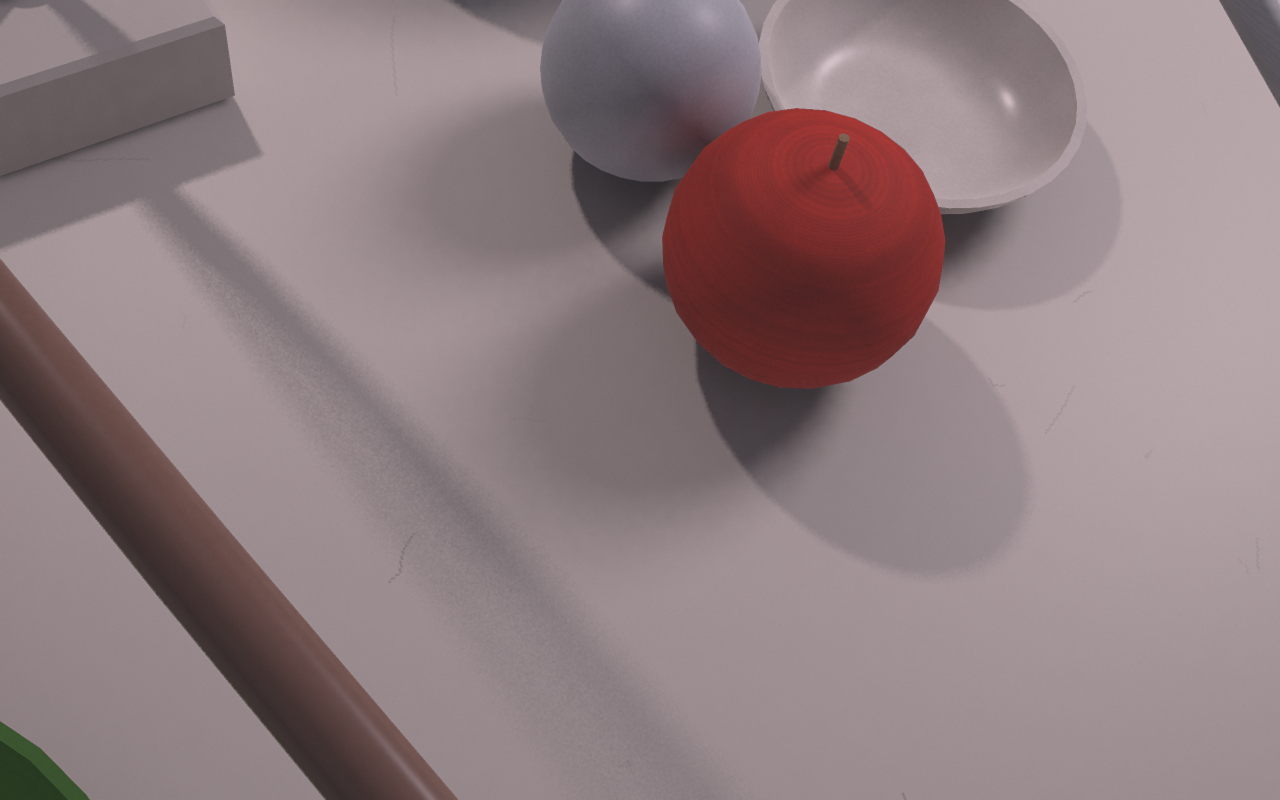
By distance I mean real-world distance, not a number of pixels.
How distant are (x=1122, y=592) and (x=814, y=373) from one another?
0.098 metres

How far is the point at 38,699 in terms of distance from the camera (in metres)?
0.328

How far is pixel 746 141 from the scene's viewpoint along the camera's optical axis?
1.180 feet

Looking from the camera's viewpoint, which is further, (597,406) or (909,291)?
(597,406)

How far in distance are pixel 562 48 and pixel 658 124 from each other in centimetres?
3.3

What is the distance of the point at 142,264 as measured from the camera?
1.277 ft

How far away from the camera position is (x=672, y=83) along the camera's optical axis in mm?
380

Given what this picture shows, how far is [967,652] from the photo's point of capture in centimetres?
36.4

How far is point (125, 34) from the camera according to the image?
0.388 m

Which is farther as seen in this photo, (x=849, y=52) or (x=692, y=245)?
(x=849, y=52)

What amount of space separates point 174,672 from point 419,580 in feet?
0.193

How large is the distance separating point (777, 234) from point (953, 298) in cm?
9.4

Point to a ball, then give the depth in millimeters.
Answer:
(648, 80), 379 millimeters

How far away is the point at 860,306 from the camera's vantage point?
35.0 centimetres

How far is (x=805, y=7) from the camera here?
0.447 metres

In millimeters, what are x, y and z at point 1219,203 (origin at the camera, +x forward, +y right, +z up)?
(452, 176, 60)

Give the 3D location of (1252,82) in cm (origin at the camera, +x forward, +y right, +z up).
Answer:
(48.2, 19.8, 10.3)
